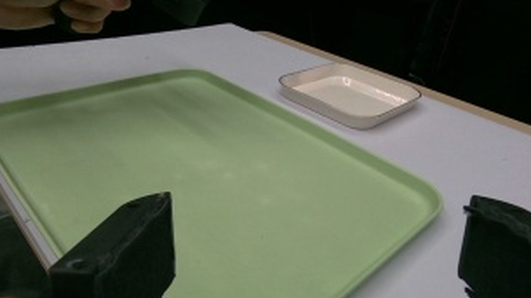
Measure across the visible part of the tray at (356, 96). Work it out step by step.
Actual size ≈ 16.2 cm
Edges: (284, 75), (402, 113)
Size in the image = √((402 − 284)² + (113 − 75)²) = 124 px
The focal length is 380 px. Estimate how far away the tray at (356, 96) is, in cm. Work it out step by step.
Depth = focal length × actual size ÷ size in the image = 380 × 16.2 ÷ 124 = 49.6 cm
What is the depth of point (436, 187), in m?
0.352
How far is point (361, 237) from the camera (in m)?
0.280
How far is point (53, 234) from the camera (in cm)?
25.5
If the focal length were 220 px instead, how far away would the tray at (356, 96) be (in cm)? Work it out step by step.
Depth = focal length × actual size ÷ size in the image = 220 × 16.2 ÷ 124 = 28.7 cm
